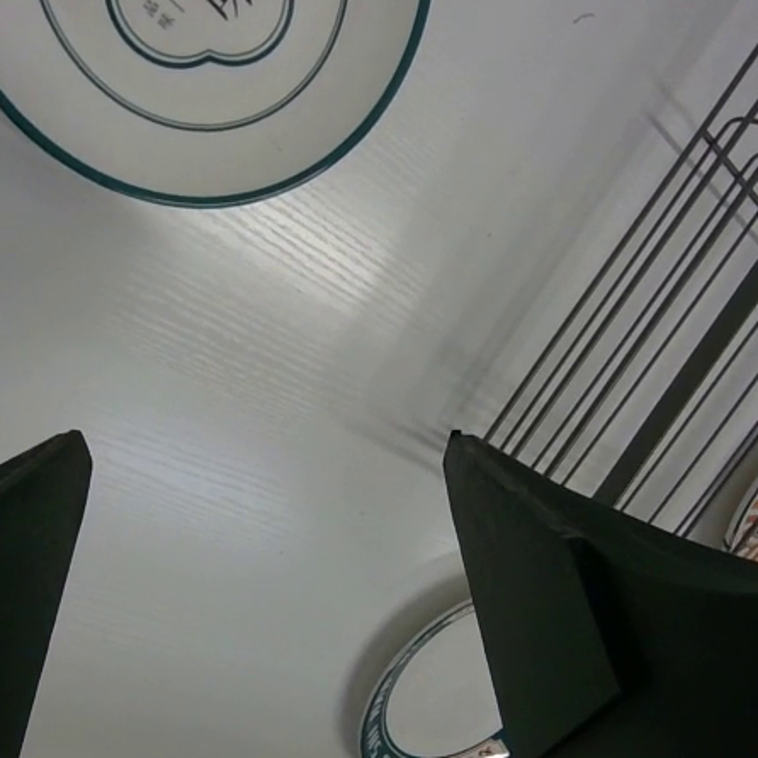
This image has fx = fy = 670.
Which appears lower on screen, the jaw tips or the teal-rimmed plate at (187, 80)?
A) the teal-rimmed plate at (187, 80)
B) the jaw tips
B
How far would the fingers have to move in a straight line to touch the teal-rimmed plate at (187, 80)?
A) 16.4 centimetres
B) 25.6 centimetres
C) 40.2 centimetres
A
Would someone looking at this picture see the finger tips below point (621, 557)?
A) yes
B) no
B
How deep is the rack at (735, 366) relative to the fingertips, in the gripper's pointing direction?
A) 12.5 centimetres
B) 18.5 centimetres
B
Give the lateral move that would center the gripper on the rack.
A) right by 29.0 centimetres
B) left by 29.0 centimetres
A
